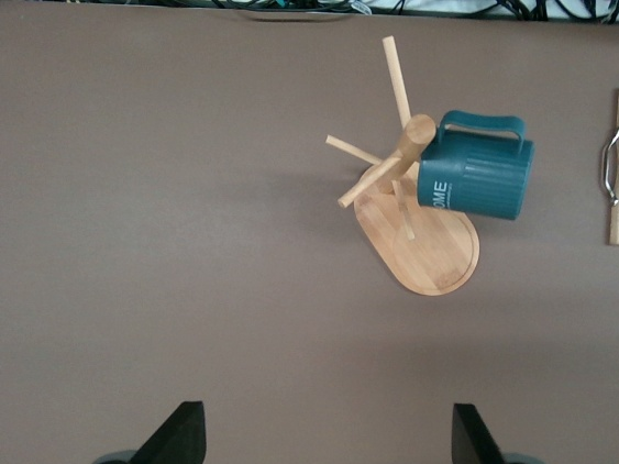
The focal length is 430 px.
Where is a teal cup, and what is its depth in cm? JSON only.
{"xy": [475, 169], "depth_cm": 38.5}
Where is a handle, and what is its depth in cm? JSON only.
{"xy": [492, 123], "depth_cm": 37.2}
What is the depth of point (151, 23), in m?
0.61
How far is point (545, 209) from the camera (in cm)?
64.4
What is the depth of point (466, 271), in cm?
63.2
